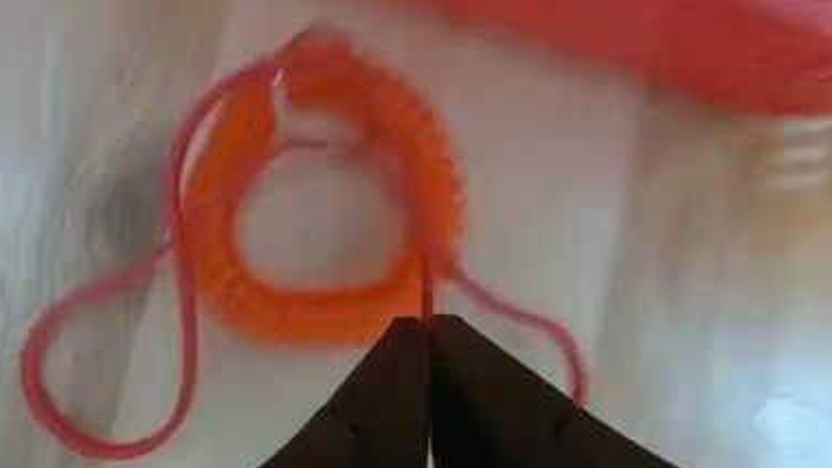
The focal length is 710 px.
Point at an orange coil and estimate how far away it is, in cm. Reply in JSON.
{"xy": [325, 82], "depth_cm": 13.0}
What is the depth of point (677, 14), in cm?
10.7
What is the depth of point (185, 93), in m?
0.126
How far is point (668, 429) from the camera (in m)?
0.148
